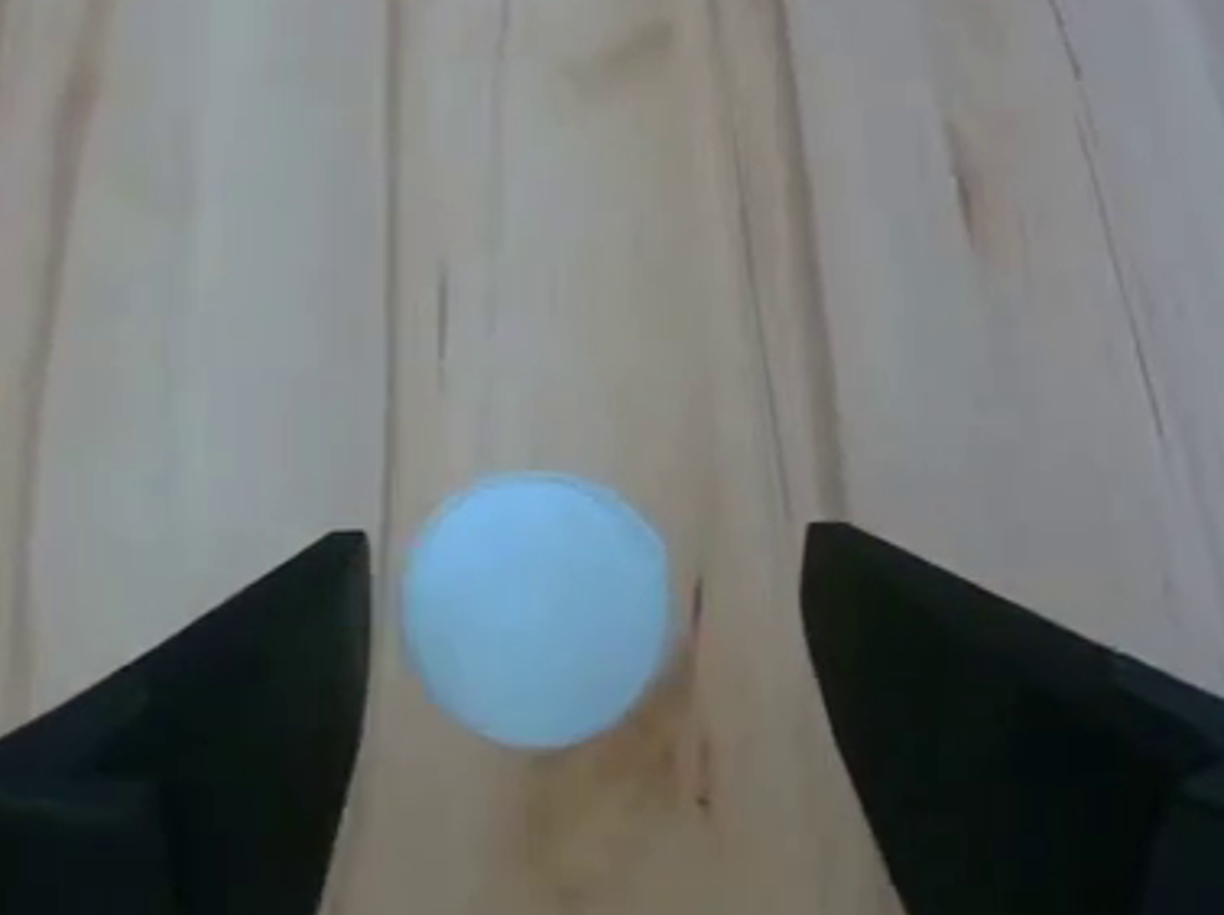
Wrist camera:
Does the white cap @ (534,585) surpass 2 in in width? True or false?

false

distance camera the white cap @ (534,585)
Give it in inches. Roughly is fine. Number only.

4

